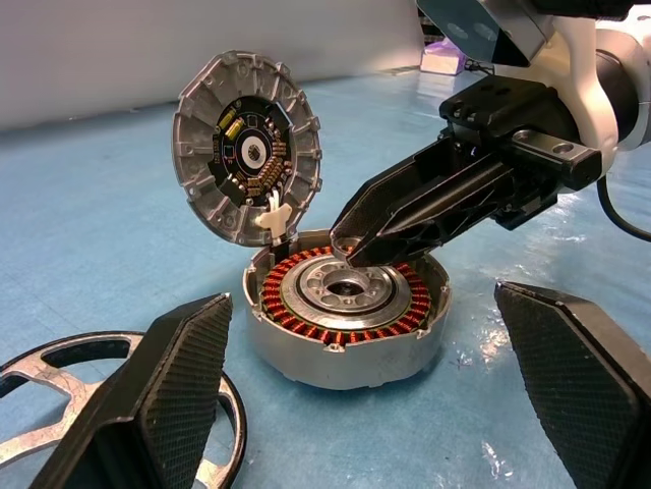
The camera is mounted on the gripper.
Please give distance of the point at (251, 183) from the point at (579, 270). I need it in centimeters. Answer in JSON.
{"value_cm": 21.6}
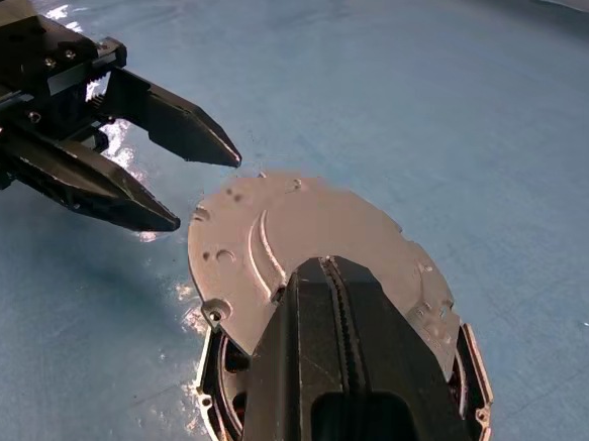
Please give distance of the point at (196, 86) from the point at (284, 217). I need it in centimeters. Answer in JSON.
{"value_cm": 25.4}
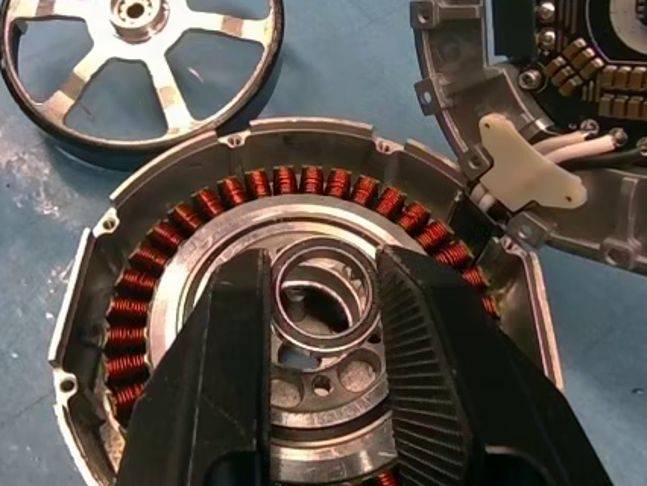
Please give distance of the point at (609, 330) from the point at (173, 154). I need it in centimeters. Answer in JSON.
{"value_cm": 11.2}
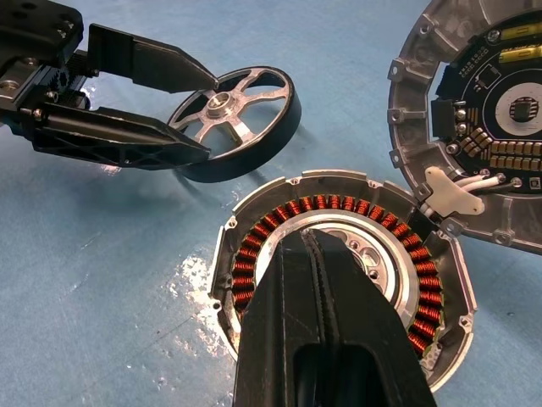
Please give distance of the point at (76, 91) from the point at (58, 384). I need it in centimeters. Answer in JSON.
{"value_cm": 13.9}
